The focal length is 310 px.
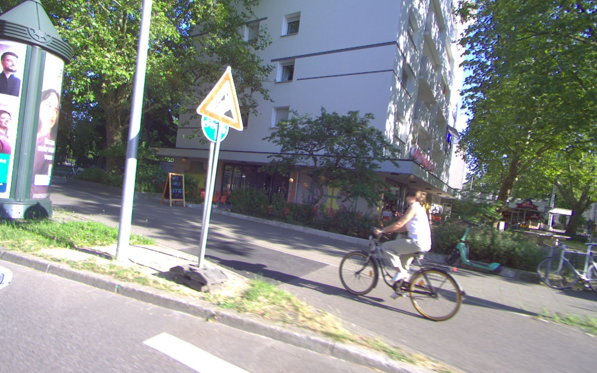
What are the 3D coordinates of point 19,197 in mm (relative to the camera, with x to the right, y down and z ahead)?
(-6074, 64, 6653)

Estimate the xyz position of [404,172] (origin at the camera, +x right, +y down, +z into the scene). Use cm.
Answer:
(435, -90, 1278)

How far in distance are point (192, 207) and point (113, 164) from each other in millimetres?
6625

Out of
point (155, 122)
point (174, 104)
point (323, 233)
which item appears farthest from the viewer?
point (155, 122)

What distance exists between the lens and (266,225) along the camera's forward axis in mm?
10993

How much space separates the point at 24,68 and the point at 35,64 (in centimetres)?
24

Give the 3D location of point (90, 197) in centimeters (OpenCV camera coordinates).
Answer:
(-880, 11, 1287)

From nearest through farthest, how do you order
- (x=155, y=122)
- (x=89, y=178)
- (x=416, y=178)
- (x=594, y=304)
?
(x=594, y=304) < (x=416, y=178) < (x=89, y=178) < (x=155, y=122)

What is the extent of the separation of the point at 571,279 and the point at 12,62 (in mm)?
13633

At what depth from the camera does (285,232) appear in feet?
33.1

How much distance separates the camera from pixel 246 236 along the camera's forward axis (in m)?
8.50

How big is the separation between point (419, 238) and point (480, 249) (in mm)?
4631

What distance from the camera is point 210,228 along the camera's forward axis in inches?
352

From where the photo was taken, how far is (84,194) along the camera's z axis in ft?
45.0

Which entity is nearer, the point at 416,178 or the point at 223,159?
the point at 416,178

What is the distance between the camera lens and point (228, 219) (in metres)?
11.2

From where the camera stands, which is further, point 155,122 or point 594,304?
point 155,122

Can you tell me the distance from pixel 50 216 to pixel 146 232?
226cm

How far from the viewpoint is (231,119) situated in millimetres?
4430

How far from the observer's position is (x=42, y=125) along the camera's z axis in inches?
293

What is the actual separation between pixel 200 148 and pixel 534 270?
67.3 feet

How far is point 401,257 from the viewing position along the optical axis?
4.21 meters

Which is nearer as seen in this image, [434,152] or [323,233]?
[323,233]
